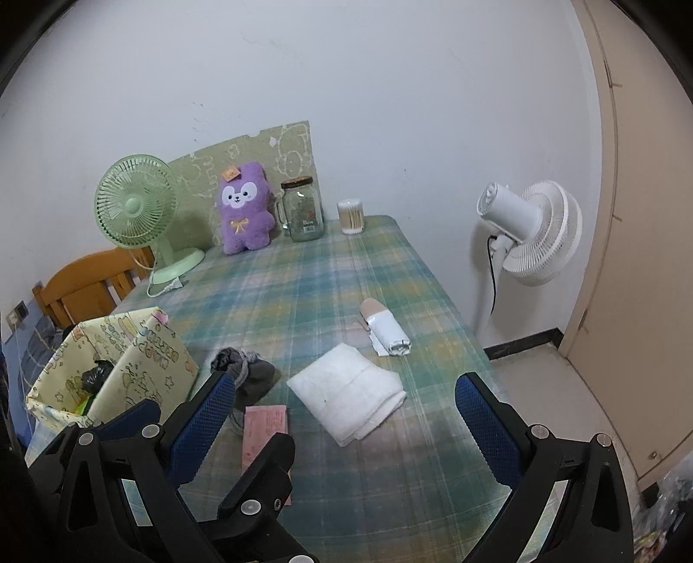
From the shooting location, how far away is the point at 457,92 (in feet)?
1.64

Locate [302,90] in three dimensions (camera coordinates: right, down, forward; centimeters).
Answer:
(-10.1, -50.1, 49.3)

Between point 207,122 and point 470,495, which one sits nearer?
point 470,495

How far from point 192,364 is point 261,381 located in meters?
0.10

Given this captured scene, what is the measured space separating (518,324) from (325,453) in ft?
3.58

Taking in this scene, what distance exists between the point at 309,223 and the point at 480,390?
21.04 inches

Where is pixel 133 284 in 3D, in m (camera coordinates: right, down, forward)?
(-0.724, -0.049, 0.705)

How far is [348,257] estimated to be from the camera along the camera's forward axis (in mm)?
482

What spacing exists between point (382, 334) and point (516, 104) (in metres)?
0.79

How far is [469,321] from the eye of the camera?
0.90m

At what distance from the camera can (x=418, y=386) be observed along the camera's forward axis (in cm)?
22.9

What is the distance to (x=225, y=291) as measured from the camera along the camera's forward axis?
17.59 inches

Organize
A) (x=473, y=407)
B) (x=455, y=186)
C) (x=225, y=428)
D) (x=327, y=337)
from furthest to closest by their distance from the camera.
(x=455, y=186) > (x=327, y=337) > (x=225, y=428) > (x=473, y=407)

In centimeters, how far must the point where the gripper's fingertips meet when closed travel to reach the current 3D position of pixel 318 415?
9.7

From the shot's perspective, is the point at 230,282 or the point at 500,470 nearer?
the point at 500,470

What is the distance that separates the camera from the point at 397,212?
2.235 feet

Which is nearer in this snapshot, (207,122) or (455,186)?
(207,122)

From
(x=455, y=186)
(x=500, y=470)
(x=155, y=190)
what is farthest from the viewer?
(x=455, y=186)

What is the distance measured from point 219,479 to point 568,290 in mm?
1324

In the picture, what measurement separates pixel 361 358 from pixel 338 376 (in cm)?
2.7

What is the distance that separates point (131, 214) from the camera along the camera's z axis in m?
0.41

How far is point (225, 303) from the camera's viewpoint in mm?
408

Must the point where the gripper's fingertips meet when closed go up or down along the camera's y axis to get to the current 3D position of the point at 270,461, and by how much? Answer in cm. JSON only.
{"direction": "down", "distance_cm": 2.7}

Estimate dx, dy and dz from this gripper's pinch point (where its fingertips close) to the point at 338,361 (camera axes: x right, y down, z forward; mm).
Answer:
(-7, 20, 106)

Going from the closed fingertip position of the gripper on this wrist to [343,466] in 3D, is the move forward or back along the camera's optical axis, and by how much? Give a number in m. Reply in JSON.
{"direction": "forward", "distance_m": 0.047}

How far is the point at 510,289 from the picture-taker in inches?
34.00

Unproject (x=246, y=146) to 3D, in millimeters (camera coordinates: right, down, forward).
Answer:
(-244, -381, 557)
